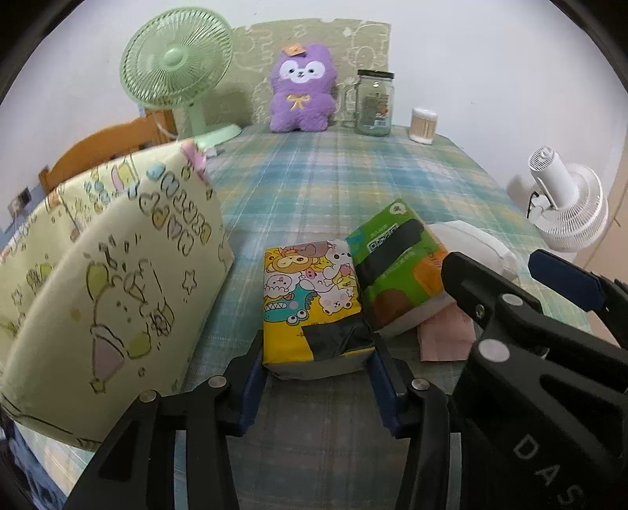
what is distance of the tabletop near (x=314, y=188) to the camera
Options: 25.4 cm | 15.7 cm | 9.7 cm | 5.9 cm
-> 25.4 cm
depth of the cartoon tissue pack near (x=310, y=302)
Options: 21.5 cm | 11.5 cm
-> 11.5 cm
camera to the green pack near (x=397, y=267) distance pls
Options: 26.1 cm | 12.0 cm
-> 12.0 cm
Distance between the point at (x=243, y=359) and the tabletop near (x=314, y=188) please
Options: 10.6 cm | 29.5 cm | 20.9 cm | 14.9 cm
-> 20.9 cm
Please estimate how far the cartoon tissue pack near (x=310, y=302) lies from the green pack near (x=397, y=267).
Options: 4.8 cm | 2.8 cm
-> 4.8 cm
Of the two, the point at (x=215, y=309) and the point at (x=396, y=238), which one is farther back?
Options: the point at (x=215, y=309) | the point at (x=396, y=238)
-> the point at (x=215, y=309)
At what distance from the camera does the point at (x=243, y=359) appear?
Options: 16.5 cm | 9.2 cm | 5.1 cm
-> 9.2 cm
